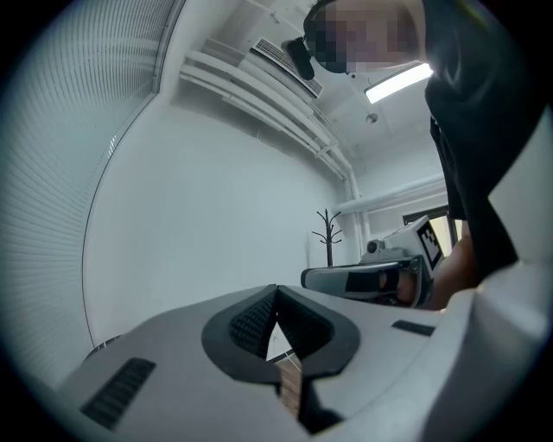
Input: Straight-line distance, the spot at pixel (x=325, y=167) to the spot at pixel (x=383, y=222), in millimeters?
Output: 1614 mm
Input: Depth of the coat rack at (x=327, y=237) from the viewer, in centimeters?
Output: 149.5 cm
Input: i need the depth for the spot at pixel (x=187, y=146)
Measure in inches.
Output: 35.6 in
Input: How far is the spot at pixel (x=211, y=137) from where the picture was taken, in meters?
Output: 1.069 m
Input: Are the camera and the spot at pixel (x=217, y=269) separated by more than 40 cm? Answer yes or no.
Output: Yes
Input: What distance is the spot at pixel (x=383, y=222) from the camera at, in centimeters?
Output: 216.1 cm
